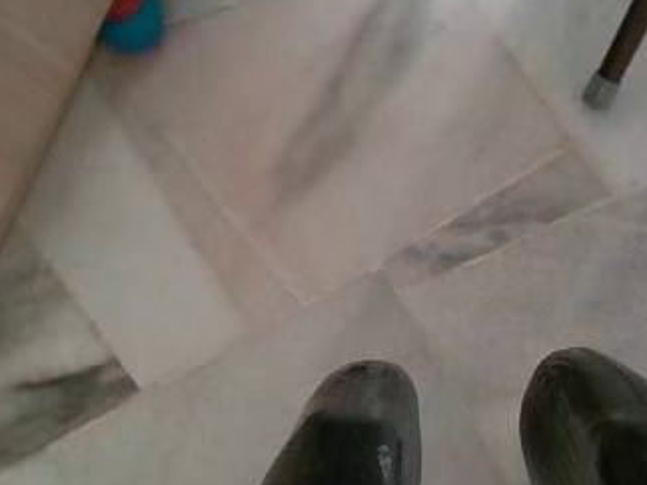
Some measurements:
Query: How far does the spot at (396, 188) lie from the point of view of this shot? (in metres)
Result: 0.719 m
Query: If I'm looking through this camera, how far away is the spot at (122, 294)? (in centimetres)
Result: 75.3 cm
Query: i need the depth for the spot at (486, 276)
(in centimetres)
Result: 68.4 cm
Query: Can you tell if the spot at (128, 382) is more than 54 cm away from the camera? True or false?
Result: True
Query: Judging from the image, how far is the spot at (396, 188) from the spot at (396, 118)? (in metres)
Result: 0.064 m
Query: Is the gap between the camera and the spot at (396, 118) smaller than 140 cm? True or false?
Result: True
